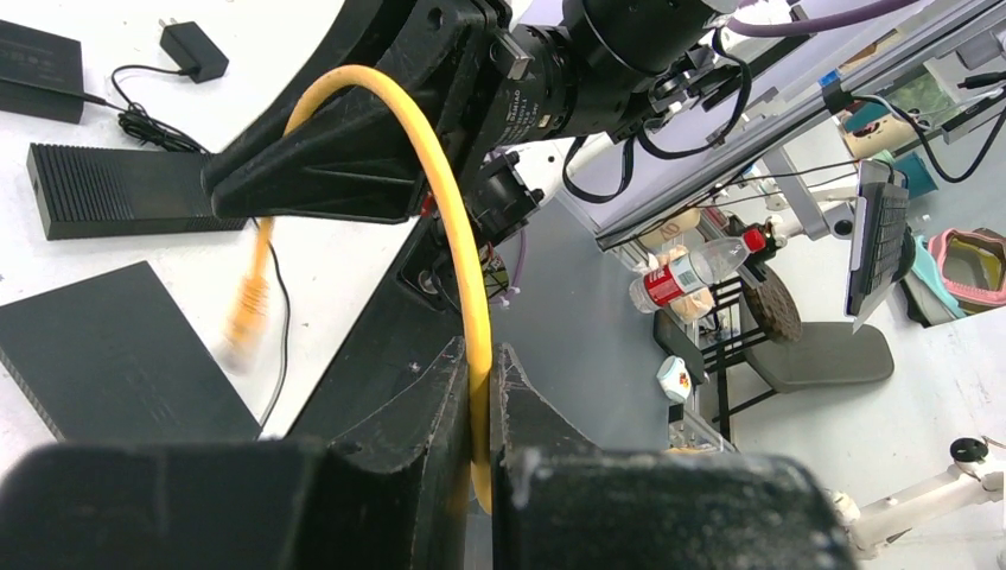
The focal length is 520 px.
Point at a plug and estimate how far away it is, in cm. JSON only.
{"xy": [186, 42], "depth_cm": 48.8}
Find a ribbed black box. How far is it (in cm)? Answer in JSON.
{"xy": [109, 190], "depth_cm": 38.5}
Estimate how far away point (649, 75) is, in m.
0.23
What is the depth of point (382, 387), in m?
0.50
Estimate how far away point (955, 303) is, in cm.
215.7
